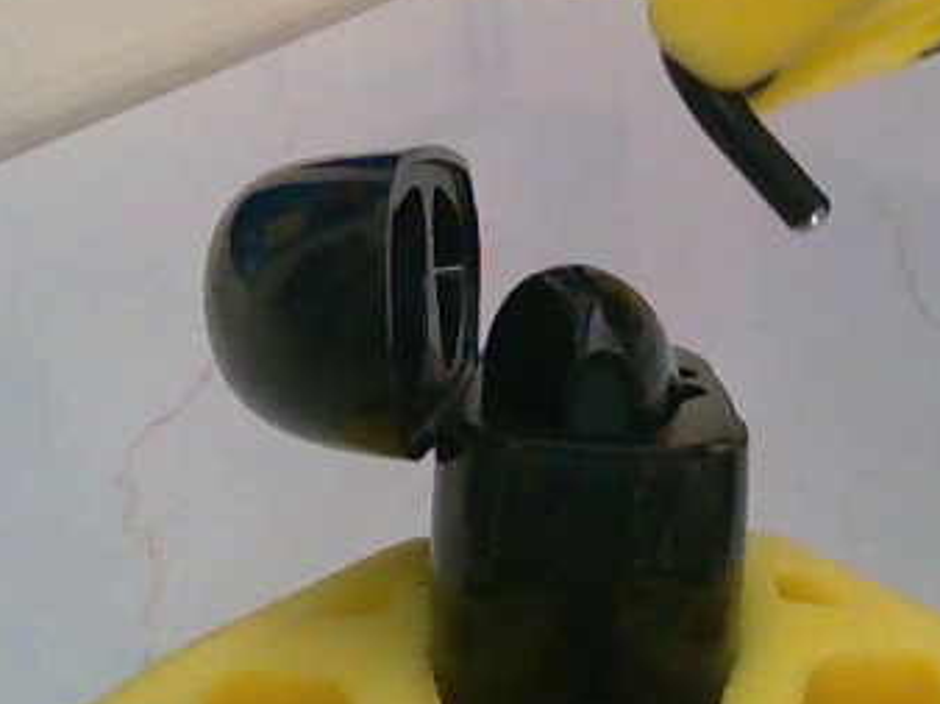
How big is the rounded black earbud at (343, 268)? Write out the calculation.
Real span ~ 1.9 cm
Opposite edges: (343, 160), (343, 446)
Span in the image = 446 - 160 = 286 px
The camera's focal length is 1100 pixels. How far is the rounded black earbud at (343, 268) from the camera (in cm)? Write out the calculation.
Depth = focal length * real span / span in the image = 1100 * 1.9 / 286 = 7.3 cm
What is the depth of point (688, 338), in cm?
37.6
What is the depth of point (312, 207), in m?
0.070
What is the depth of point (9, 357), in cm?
37.7
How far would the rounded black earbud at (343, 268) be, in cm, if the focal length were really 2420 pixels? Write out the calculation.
Depth = focal length * real span / span in the image = 2420 * 1.9 / 286 = 16.1 cm
